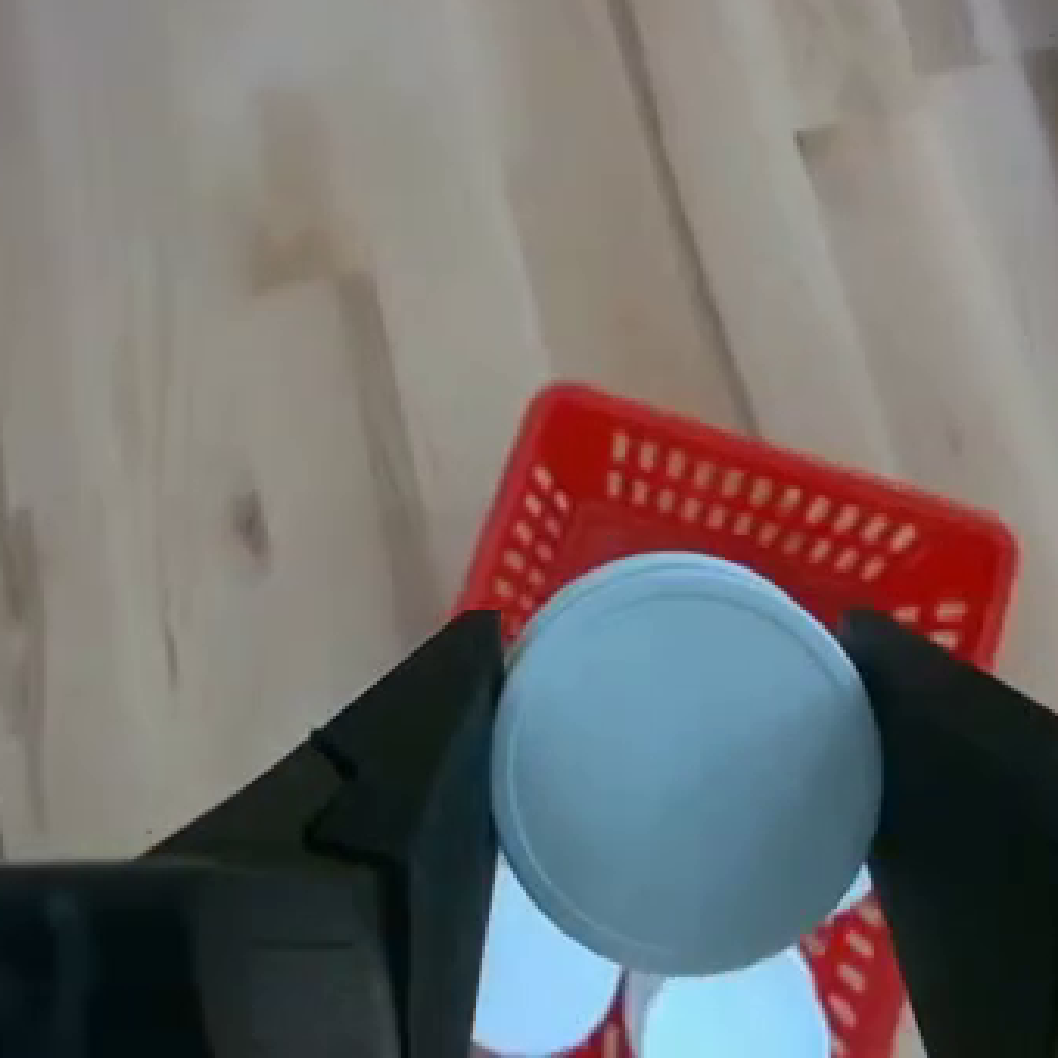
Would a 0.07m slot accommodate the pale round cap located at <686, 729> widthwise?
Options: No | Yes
Yes
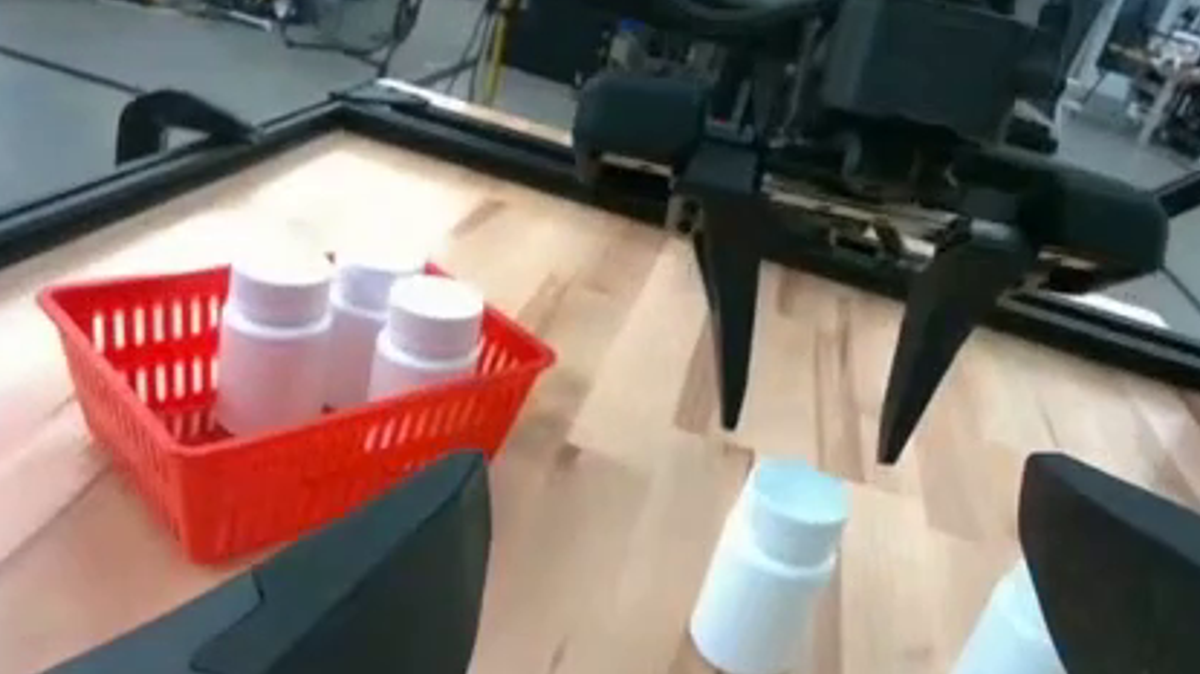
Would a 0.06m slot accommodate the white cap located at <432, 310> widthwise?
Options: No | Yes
Yes
